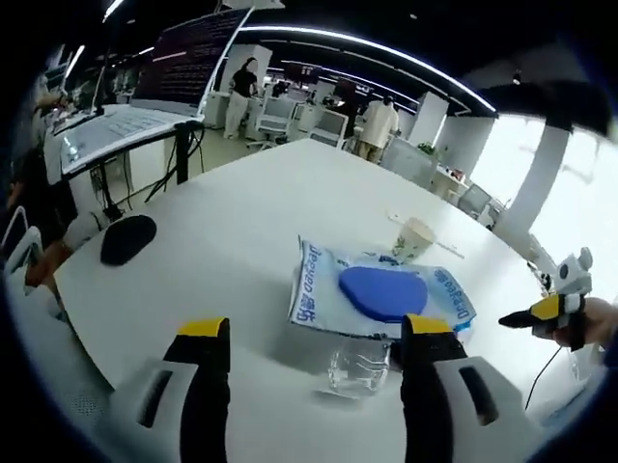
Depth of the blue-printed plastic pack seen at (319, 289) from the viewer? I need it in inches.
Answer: ~7.5 inches
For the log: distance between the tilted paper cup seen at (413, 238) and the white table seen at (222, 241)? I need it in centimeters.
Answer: ~30.9 centimeters
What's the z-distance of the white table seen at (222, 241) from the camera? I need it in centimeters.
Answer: ~28.1 centimeters
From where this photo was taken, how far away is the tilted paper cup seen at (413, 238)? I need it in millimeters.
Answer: ~323 millimeters
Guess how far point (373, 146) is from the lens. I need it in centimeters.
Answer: ~250.3 centimeters
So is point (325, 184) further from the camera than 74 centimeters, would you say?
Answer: no
